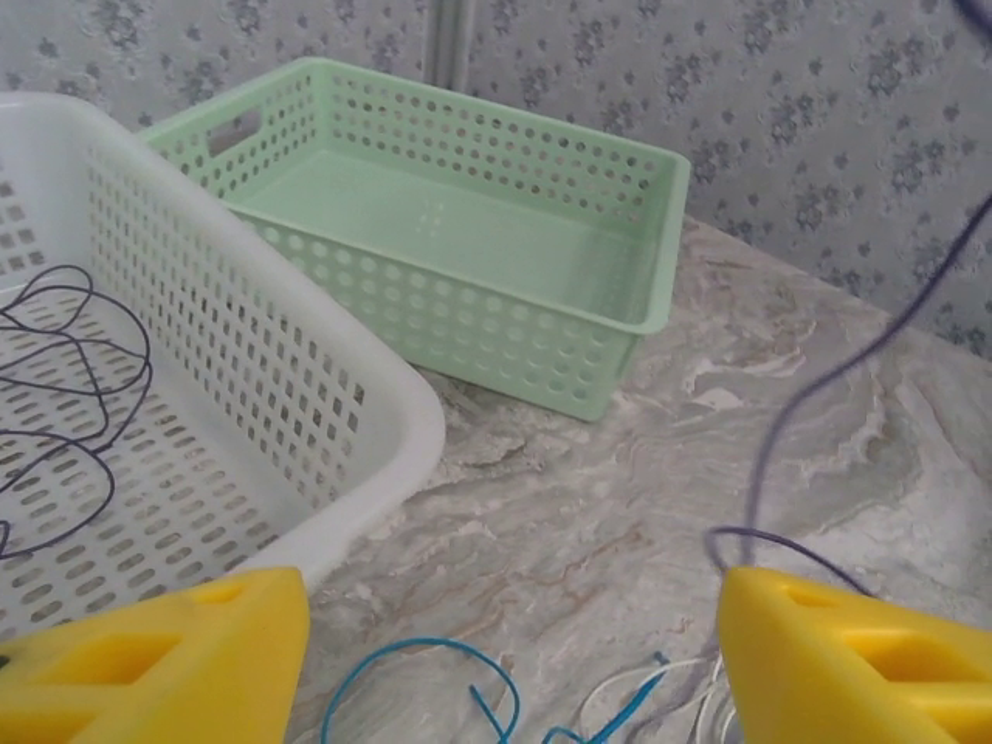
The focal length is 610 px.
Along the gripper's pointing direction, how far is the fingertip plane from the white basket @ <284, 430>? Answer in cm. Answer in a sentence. The gripper's remaining advance to be level with the white basket @ <284, 430> is 16.7 cm.
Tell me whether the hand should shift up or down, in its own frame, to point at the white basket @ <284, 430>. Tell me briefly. It's down in the gripper's frame.
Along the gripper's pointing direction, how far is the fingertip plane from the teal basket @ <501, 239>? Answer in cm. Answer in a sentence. The gripper's remaining advance to be level with the teal basket @ <501, 239> is 43.2 cm.
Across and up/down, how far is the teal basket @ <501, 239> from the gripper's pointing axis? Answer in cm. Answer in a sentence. Move the gripper 0.8 cm to the left and 4.6 cm down.
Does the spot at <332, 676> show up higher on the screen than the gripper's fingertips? No.
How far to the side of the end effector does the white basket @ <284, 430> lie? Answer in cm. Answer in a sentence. Laterally, the white basket @ <284, 430> lies away from the gripper tips by 10.3 cm to the left.
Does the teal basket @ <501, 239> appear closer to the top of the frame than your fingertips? Yes.
